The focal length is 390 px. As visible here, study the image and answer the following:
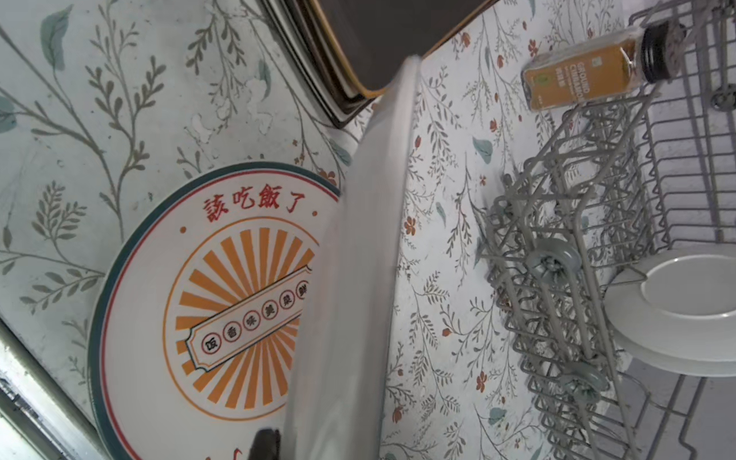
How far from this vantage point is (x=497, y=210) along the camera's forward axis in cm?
40.3

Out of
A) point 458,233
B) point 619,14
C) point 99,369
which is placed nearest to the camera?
point 99,369

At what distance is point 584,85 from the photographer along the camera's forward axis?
386 millimetres

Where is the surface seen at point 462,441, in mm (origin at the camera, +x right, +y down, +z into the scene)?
(85, 189, 387)

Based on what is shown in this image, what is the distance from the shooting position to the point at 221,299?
0.200m

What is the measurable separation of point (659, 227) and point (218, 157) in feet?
2.360

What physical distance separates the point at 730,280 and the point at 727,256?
4.5cm

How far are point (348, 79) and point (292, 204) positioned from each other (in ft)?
0.236

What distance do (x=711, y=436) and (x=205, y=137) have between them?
76.0cm

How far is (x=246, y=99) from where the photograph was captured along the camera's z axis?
0.217 metres

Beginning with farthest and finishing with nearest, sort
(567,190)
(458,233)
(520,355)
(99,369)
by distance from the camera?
(567,190) > (520,355) > (458,233) > (99,369)

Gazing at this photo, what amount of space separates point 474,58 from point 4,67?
13.39 inches

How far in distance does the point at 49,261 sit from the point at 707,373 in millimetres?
594

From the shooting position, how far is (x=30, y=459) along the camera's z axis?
152 millimetres

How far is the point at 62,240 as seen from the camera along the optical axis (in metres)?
0.157

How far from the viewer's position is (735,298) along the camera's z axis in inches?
19.04

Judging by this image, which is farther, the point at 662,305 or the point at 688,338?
the point at 662,305

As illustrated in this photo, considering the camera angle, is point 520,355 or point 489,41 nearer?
point 489,41

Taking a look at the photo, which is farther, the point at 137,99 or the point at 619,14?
the point at 619,14

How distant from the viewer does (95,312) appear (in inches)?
5.80

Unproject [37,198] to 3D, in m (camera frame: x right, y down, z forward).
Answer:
(-0.149, -0.014, 0.150)

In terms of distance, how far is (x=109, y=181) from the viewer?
16.9 cm

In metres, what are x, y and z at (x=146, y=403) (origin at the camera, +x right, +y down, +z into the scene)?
(-0.109, 0.080, 0.172)
